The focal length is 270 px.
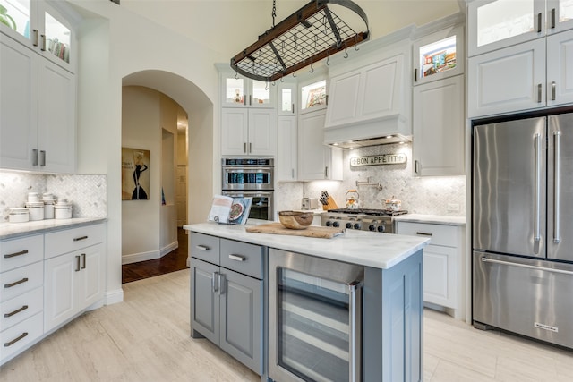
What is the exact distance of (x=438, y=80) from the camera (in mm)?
2881

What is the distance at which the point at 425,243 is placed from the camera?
61.1 inches

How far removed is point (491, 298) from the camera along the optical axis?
92.4 inches

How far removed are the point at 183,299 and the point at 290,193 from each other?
2.22 metres

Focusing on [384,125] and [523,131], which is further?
[384,125]

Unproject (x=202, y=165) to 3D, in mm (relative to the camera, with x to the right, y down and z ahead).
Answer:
(-1337, -400, 4270)

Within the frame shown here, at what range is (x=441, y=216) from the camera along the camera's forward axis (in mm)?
3076

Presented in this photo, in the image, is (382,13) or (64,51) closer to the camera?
(64,51)

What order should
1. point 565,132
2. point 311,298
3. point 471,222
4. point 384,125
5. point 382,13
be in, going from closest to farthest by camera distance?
point 311,298
point 565,132
point 471,222
point 384,125
point 382,13

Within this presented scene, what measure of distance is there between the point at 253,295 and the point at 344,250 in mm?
705

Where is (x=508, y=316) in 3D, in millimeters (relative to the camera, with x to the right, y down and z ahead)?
(1875, 1056, 2252)

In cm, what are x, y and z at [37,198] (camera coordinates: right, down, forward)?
(-253, 7, 272)

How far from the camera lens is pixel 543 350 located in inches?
82.0

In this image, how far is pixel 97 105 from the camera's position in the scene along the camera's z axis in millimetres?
2963

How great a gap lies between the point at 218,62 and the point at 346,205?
2940 mm

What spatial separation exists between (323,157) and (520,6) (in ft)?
8.07

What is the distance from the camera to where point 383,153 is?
3654 mm

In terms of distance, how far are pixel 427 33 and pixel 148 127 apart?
443 centimetres

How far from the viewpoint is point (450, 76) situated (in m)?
2.80

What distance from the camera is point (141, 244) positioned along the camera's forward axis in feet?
15.4

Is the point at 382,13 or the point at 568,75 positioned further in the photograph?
the point at 382,13

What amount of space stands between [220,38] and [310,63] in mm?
2944

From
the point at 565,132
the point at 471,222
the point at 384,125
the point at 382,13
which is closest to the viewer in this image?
the point at 565,132
